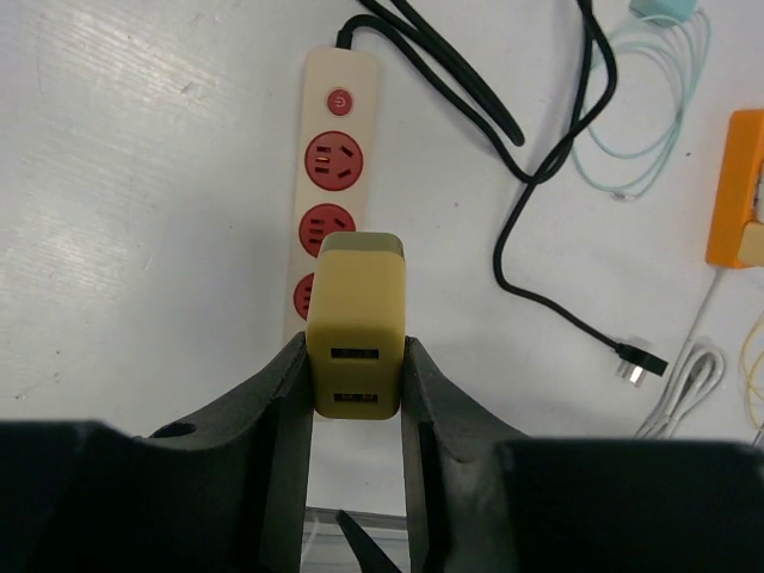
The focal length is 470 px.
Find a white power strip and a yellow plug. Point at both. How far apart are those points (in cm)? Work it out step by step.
White power strip: at (340, 76), depth: about 28.2 cm
Yellow plug: at (356, 315), depth: about 12.2 cm
Gap in the image plane: about 13.7 cm
Depth gap = 28.2 - 12.2 = 16.0 cm
Total distance = sqrt(gap in the image plane^2 + depth gap^2) = sqrt(13.7^2 + 16.0^2) = 21.1 cm
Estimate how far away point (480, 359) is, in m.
0.423
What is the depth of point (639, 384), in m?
0.493
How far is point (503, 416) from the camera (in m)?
0.452
